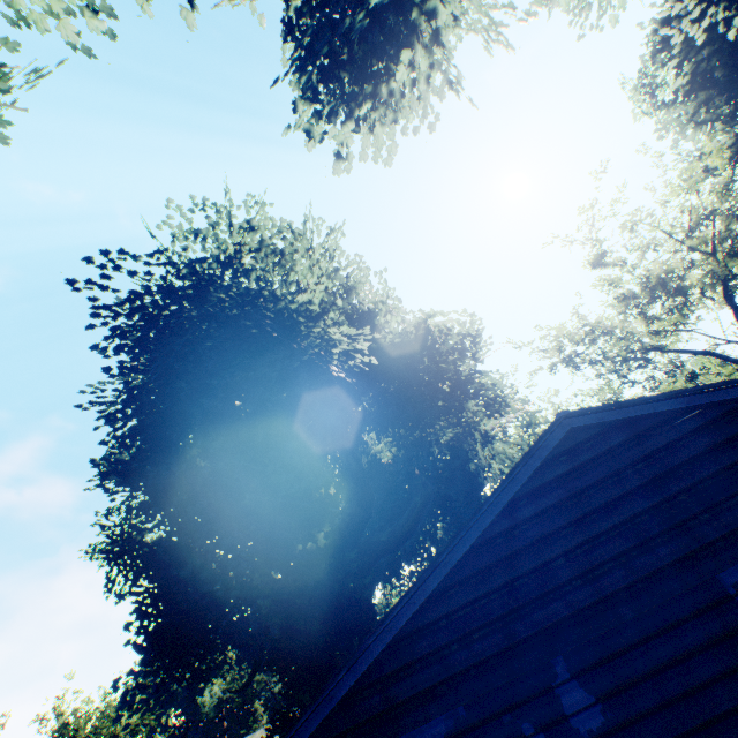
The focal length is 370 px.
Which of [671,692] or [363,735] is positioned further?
[363,735]

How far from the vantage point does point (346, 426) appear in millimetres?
18859

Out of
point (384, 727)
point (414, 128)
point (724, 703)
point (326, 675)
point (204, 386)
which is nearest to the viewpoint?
point (724, 703)

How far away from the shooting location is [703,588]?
4152 mm

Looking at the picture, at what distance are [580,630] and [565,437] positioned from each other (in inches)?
94.5

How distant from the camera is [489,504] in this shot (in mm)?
4832

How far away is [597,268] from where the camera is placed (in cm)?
2612

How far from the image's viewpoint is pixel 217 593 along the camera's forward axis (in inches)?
680

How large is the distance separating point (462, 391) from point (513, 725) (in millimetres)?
16045

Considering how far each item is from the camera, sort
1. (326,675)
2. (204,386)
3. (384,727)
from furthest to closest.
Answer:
(326,675), (204,386), (384,727)

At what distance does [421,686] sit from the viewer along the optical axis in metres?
4.54

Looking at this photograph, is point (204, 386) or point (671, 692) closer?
point (671, 692)

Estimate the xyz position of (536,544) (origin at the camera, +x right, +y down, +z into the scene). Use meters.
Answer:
(2.24, 2.34, 4.92)

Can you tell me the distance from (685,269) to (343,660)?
29.7 m

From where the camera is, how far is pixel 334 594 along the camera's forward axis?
1719cm

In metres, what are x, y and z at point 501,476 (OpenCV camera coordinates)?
(8.48, 6.92, 23.69)

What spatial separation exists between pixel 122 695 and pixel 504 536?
24401 millimetres

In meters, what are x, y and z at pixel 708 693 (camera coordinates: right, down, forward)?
(3.44, 3.29, 3.74)

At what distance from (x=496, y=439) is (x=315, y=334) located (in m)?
11.4

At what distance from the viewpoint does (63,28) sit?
6.17 m

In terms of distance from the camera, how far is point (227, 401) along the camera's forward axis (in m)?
15.6

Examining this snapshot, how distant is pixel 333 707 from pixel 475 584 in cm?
222

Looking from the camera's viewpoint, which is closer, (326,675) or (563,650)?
(563,650)
